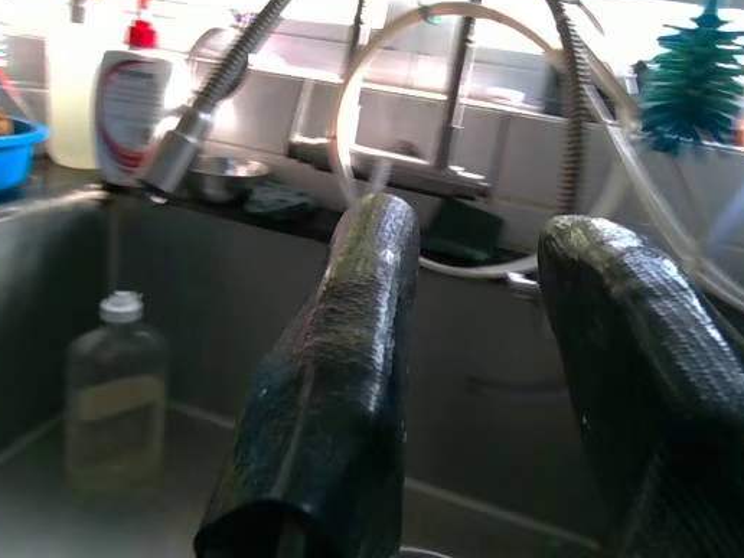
How far is the bottle at pixel 117,362 from where the picture was taken? Answer in centimetres. Digits only. Answer: 48.0
Need depth of the small steel bowl at pixel 217,179 from the camera. Answer in centimetres. Digits only. Answer: 55.0
Estimate the physical length of the bottle at pixel 117,362 from the picture. Answer in centimetres. Digits only. Answer: 17.7
What distance separates the blue brush at pixel 691,93 from the camera? Answer in centimetres. Digits only. Answer: 34.1
